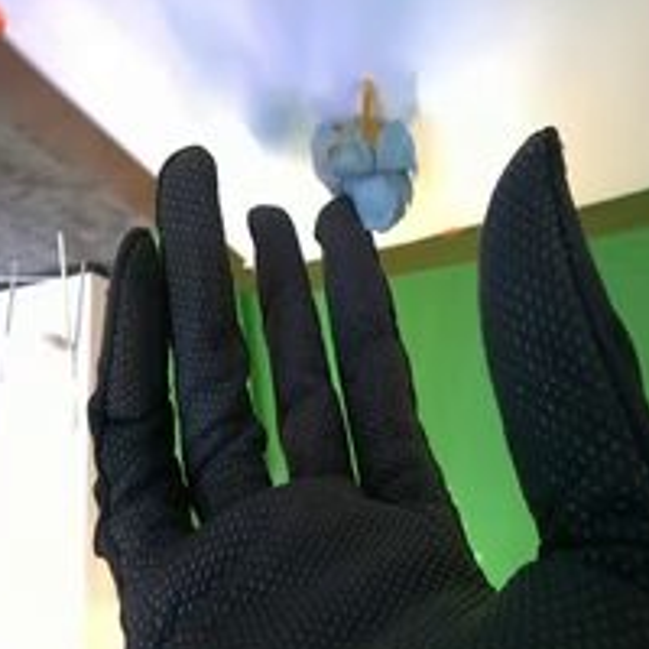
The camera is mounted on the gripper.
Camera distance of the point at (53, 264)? 2.01 meters.
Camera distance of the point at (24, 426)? 1.98 meters.
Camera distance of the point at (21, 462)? 1.96 meters.
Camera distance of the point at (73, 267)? 2.06 meters.
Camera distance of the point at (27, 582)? 1.88 meters.
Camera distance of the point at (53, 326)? 2.03 meters.
